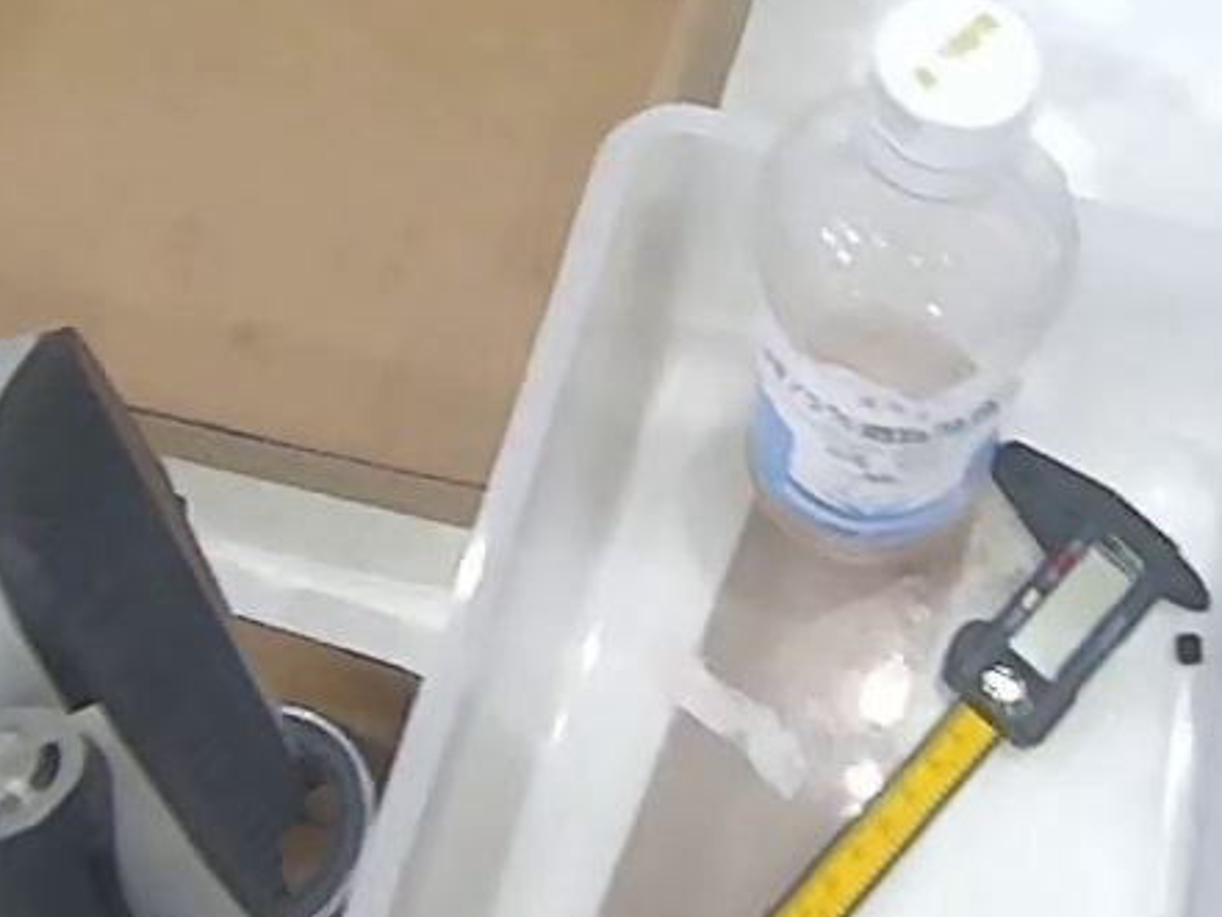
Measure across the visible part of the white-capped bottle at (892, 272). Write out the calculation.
Real size ≈ 6.1 cm
Edge pixels: (761, 266), (1068, 282)
Size in the image = sqrt((1068 - 761)^2 + (282 - 266)^2) = 307 px
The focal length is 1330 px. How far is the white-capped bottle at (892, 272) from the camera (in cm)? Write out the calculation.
Distance from the camera = focal length * real size / size in the image = 1330 * 6.1 / 307 = 26.4 cm
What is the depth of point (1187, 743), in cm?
36.0
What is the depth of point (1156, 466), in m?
0.393
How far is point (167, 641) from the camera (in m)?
0.111
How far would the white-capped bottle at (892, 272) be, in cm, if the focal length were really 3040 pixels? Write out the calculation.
Distance from the camera = focal length * real size / size in the image = 3040 * 6.1 / 307 = 60.4 cm
